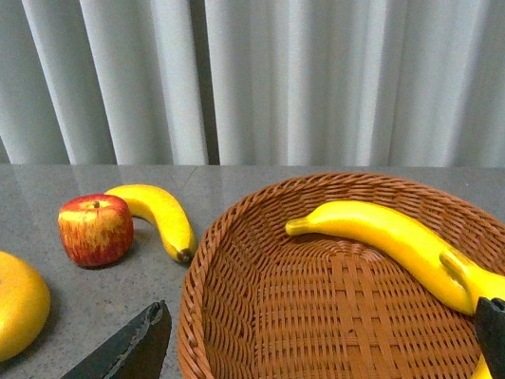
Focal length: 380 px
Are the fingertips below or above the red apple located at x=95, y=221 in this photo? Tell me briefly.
In the photo, the fingertips are below the red apple located at x=95, y=221.
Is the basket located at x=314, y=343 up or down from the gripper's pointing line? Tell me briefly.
It's down.
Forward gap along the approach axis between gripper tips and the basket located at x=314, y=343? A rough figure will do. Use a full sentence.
Along the gripper's pointing direction, the basket located at x=314, y=343 lies ahead of the fingertips by 12 cm.
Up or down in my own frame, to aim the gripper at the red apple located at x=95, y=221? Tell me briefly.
Go down.
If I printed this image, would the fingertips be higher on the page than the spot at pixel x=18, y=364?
Yes.
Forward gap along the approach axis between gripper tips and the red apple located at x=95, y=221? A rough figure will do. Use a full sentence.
Along the gripper's pointing direction, the red apple located at x=95, y=221 lies ahead of the fingertips by 23 cm.
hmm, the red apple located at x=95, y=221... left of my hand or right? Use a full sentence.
From the hand's current position, the red apple located at x=95, y=221 is to the left.
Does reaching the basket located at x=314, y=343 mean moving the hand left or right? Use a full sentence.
Relative to my fingers, the basket located at x=314, y=343 is on my right.
